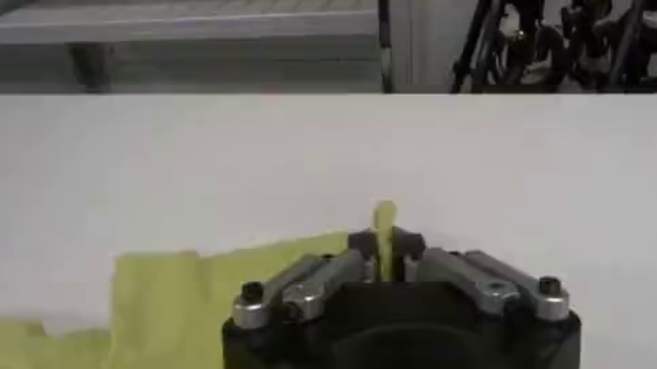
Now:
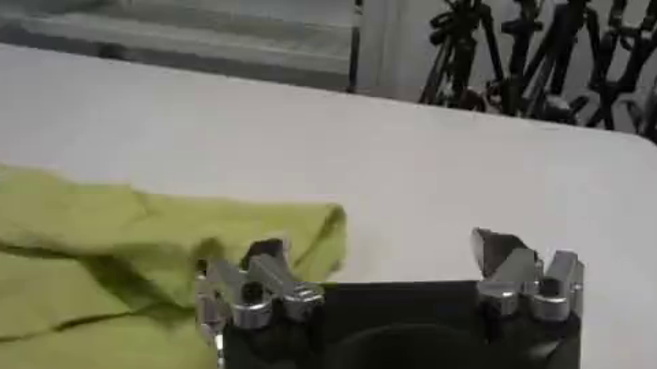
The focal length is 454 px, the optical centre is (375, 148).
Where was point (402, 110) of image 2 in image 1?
[508, 116]
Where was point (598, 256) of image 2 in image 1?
out of view
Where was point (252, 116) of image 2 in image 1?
[241, 194]
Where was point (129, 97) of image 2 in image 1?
[21, 185]
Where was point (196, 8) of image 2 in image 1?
out of view
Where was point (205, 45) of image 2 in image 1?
[185, 25]
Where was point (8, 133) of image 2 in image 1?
out of view
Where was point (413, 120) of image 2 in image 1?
[541, 142]
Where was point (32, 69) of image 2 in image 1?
out of view
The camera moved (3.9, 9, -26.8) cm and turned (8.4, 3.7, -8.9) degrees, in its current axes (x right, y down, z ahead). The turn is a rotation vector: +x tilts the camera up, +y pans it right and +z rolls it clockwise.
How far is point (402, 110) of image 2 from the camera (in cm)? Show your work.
Same point in image 1: (508, 116)
Lens distortion: small
Corrected for the turn = (508, 116) rotated by (-8.4, -3.7, 8.9) degrees = (475, 201)
Shift in y = 201 − 110 = 91 px
Pixels from centre = 201 − 148 = 53 px
Depth = (focal length × move down − pixels from centre × move ahead) / shift = (454 × 9 − 53 × (-26.8)) / 91 = (4086 − (-1420.4)) / 91 = 5506.4 / 91 = 60.5 cm
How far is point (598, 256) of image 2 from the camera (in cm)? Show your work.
Same point in image 1: out of view, so can't triangulate
Depth by eye ≈ 34.6 cm
